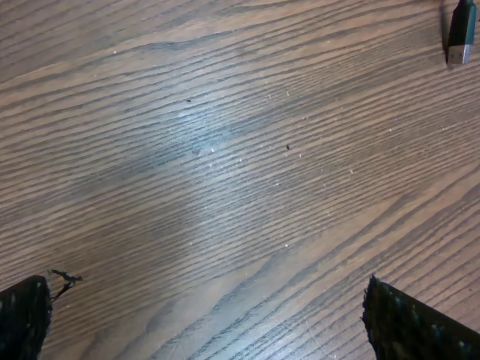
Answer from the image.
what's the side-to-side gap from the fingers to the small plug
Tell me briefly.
Just about 0.176 m to the right.
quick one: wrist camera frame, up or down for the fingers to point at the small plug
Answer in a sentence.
Shift up, then it points at the small plug.
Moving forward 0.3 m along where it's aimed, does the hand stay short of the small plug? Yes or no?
no
